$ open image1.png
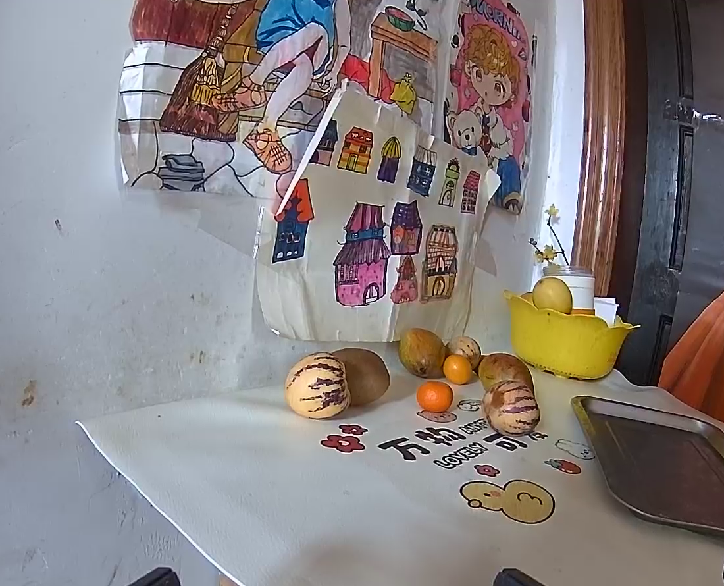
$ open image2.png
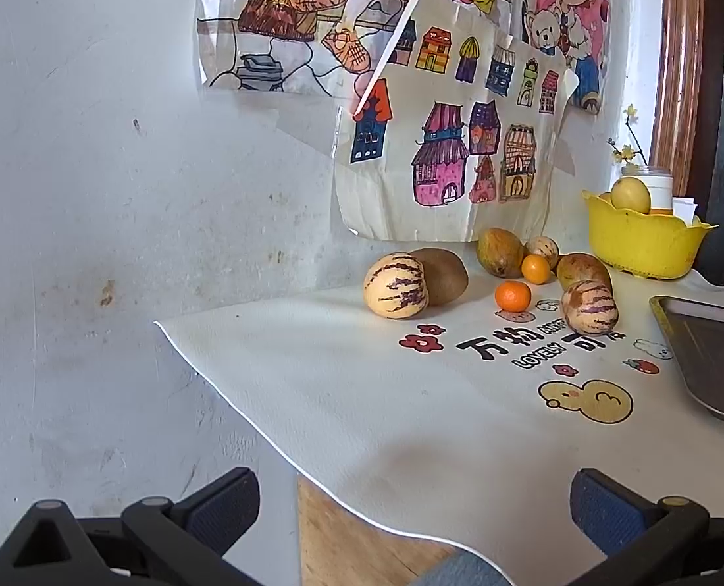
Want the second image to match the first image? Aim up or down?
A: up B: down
A: up
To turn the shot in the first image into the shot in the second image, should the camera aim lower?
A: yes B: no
A: yes
